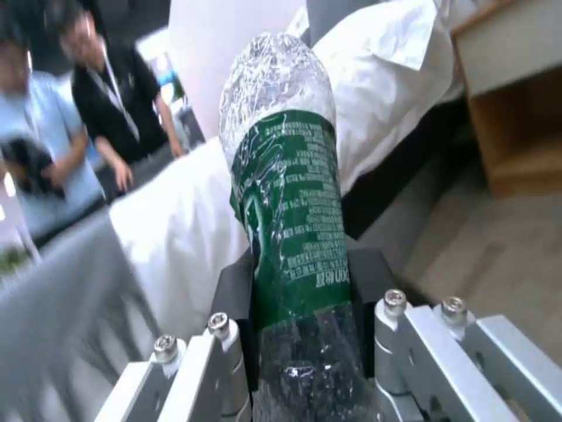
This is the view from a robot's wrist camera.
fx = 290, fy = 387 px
[request] How far is pixel (367, 109) from where the picture was taken (millimeters)?
[reply] 732 millimetres.
[request] what is distance between pixel (392, 36) and pixel (89, 377)
(Unit: millimeters)
[reply] 838 millimetres.
[request] What is the range offset of pixel (535, 181) behind pixel (175, 212) (millimeters)?
[reply] 279 millimetres.
[request] Kindly provide the distance between pixel (175, 212) and pixel (367, 109). (Unit: millimeters)
[reply] 500 millimetres.
[request] Pixel (535, 181) and pixel (143, 353): distance (millimeters)?
[reply] 1059 millimetres.
